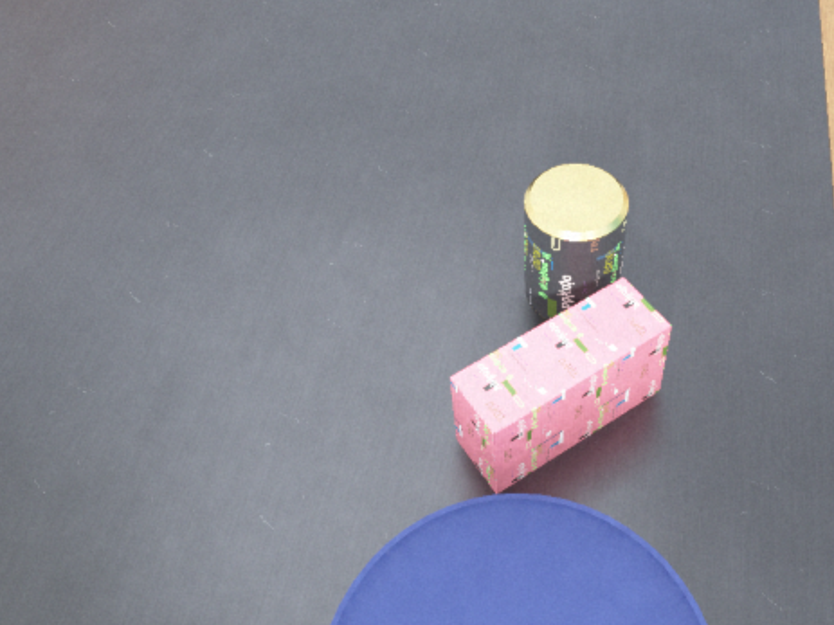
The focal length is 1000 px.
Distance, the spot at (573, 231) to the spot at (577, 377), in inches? 4.1 inches
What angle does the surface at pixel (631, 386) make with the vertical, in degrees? 0 degrees
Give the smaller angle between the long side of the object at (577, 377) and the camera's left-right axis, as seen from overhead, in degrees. 31 degrees
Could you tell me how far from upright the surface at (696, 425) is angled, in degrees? 90 degrees
